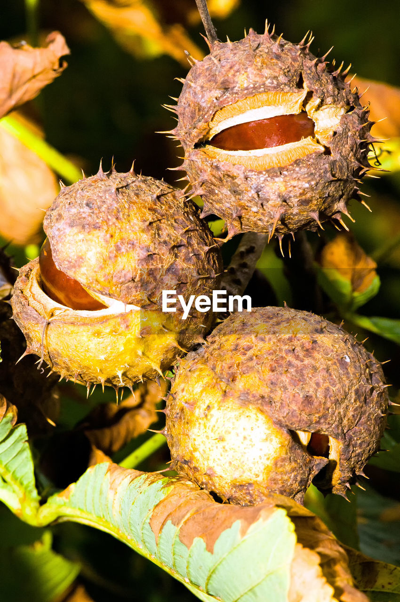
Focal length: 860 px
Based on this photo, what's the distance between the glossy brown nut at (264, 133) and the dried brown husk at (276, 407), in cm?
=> 6.5 cm
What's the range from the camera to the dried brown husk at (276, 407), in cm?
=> 19.6 cm
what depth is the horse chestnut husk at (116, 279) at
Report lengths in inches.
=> 8.0 in
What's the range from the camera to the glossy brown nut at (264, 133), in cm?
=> 20.6 cm
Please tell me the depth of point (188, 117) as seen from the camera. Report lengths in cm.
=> 20.8 cm
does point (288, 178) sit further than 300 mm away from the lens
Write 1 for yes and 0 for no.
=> 0
